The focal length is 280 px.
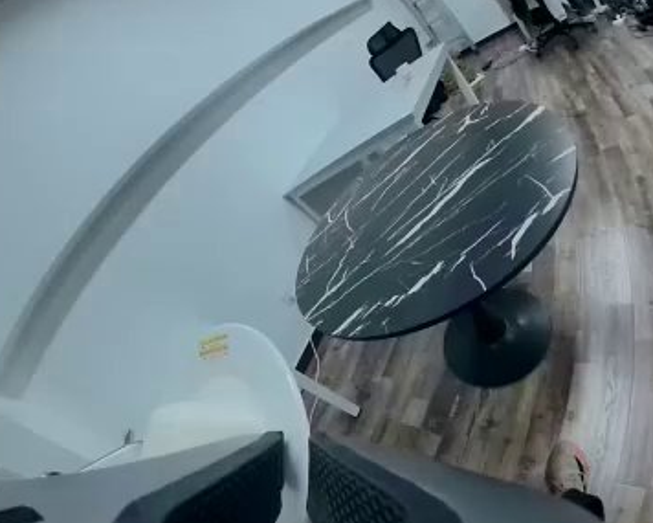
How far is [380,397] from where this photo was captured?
1174 millimetres

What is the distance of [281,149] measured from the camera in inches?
69.55

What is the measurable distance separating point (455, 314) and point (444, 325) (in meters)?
0.884

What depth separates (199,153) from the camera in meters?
1.440

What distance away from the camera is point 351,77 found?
230.1 cm

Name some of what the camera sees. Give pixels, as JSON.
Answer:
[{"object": "plate", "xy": [261, 422]}]

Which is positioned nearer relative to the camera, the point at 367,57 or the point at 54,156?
the point at 54,156

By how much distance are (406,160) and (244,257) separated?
103.5cm

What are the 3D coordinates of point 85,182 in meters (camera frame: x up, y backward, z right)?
(0.397, -1.007, -1.109)

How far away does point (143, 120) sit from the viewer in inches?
46.86

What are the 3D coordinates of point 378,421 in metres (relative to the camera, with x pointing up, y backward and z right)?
(-0.695, -1.098, 0.241)

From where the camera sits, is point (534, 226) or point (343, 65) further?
point (343, 65)

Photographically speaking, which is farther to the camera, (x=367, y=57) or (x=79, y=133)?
(x=367, y=57)

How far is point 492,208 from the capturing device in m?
0.455

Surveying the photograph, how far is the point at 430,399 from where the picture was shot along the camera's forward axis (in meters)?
1.009

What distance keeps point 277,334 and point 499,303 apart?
46.05 inches

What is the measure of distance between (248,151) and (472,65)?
299.0 cm

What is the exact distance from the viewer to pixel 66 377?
898mm
